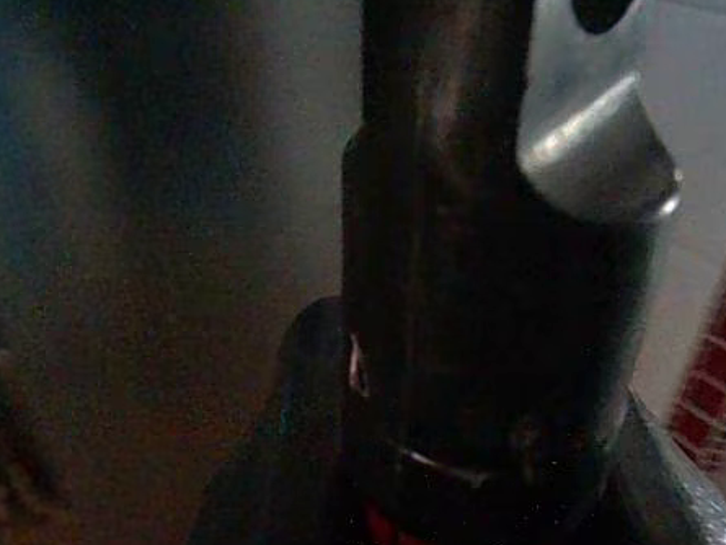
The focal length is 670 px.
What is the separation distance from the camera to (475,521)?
0.06m

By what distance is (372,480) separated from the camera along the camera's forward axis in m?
0.06

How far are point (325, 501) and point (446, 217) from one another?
27mm

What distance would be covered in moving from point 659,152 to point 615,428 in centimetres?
2.5

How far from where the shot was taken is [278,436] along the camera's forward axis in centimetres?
6.4

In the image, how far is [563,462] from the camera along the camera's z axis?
5.6 cm

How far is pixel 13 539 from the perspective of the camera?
0.90 m

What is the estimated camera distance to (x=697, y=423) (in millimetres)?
741

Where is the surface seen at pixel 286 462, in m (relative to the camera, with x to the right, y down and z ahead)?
(-0.007, 0.018, 0.061)

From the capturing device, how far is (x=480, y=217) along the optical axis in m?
0.05

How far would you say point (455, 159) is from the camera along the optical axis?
51 millimetres

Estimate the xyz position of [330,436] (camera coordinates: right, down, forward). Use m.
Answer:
(-0.003, 0.016, 0.064)

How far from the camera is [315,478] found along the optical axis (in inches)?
2.37

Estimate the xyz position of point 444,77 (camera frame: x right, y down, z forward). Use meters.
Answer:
(0.006, -0.014, 0.049)

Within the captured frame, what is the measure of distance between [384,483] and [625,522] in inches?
0.86

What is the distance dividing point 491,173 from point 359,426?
0.083 ft
